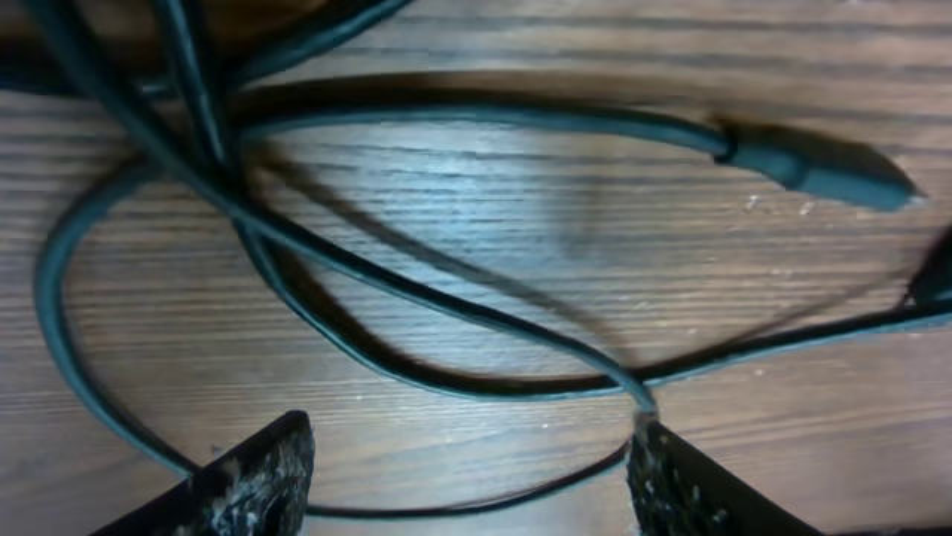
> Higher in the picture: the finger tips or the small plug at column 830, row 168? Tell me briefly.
The small plug at column 830, row 168 is higher in the picture.
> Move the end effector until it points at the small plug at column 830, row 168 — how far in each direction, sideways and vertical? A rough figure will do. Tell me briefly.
That's 6 cm right and 5 cm up.
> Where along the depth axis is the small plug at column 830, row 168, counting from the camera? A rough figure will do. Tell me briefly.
The camera is 8 cm from the small plug at column 830, row 168.
